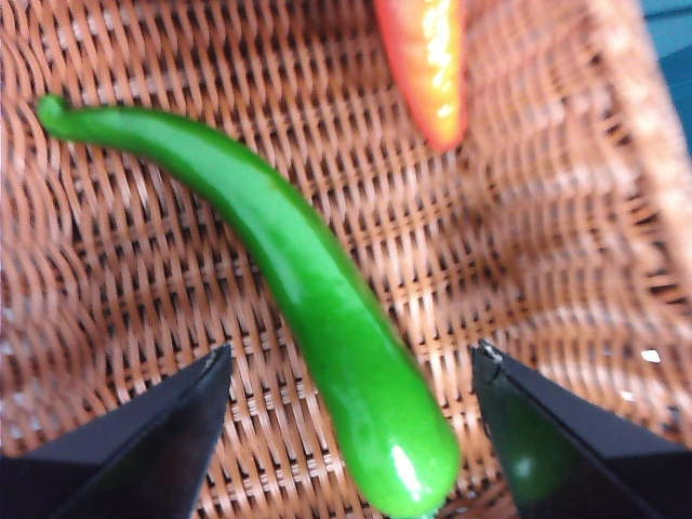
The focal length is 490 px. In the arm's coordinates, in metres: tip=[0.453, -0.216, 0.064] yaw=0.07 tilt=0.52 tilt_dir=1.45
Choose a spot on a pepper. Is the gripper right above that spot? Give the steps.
Pepper: at (313, 293)
Spot straight below the gripper: (351, 358)
Offset right in the picture ≈ -0.011 m
Offset up in the picture ≈ 0.019 m
Picture right, in the arm's axes = (cos(yaw), sin(yaw)) = (cos(0.07), sin(0.07)) = (0.998, 0.070)
Picture up, in the arm's axes = (-sin(yaw), cos(yaw)) = (-0.070, 0.998)
Move = offset right × picture right + offset up × picture up = -0.011 × (0.998, 0.070) + 0.019 × (-0.070, 0.998) = (-0.012, 0.018) m
Goal = tip + move = (0.453, -0.216) + (-0.012, 0.018) = (0.441, -0.198) m
Length of the move = √((-0.012)² + 0.018²) = 0.022 m
Lined up (within 0.02 m)? 0.022 ≥ 0.02, so no
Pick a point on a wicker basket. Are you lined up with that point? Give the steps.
Wicker basket: at (131, 280)
Spot straight below the gripper: (351, 358)
Offset right in the picture ≈ -0.071 m
Offset up in the picture ≈ 0.025 m
Picture right, in the arm's axes = (cos(yaw), sin(yaw)) = (cos(0.07), sin(0.07)) = (0.998, 0.070)
Picture up, in the arm's axes = (-sin(yaw), cos(yaw)) = (-0.070, 0.998)
Move = offset right × picture right + offset up × picture up = -0.071 × (0.998, 0.070) + 0.025 × (-0.070, 0.998) = (-0.073, 0.020) m
Goal = tip + move = (0.453, -0.216) + (-0.073, 0.020) = (0.380, -0.196) m
Length of the move = √((-0.073)² + 0.020²) = 0.076 m
Lined up (within 0.02 m)? 0.076 ≥ 0.02, so no
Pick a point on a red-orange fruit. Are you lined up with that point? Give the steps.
Red-orange fruit: at (426, 64)
Spot straight below the gripper: (351, 358)
Offset right in the picture ≈ 0.023 m
Offset up in the picture ≈ 0.091 m
Picture right, in the arm's axes = (cos(yaw), sin(yaw)) = (cos(0.07), sin(0.07)) = (0.998, 0.070)
Picture up, in the arm's axes = (-sin(yaw), cos(yaw)) = (-0.070, 0.998)
Move = offset right × picture right + offset up × picture up = 0.023 × (0.998, 0.070) + 0.091 × (-0.070, 0.998) = (0.017, 0.092) m
Goal = tip + move = (0.453, -0.216) + (0.017, 0.092) = (0.470, -0.124) m
Length of the move = √(0.017² + 0.092²) = 0.094 m
Lined up (within 0.02 m)? 0.094 ≥ 0.02, so no
